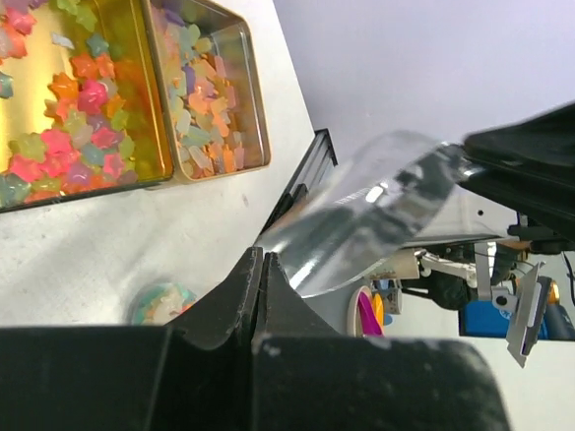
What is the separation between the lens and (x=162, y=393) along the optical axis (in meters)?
0.036

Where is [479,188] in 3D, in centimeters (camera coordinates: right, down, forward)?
(9.9, -1.4, 20.1)

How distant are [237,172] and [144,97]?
132 mm

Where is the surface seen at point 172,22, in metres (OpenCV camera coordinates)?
(-0.121, -0.203, 0.401)

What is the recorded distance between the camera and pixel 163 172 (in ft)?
1.093

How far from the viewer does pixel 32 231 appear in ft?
0.870

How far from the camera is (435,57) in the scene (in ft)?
2.351

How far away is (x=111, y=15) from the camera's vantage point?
32.0 cm

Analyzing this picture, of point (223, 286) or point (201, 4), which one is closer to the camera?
point (223, 286)

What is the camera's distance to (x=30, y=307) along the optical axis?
0.850 feet

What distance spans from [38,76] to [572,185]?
33.5 cm

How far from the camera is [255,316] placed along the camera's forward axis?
0.086 metres

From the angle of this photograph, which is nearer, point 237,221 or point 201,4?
point 201,4

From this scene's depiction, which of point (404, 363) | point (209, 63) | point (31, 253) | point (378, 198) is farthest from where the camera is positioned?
point (209, 63)

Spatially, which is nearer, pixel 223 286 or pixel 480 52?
pixel 223 286

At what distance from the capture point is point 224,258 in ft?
1.565

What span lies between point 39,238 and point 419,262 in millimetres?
912

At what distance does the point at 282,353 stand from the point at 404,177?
146 millimetres

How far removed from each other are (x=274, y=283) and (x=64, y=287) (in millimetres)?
245

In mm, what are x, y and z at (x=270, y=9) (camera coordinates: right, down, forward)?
(-30, -359, 670)

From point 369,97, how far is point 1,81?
2.222 feet

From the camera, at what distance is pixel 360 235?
0.542 feet

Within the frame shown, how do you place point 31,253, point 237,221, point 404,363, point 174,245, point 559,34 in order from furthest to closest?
point 559,34
point 237,221
point 174,245
point 31,253
point 404,363
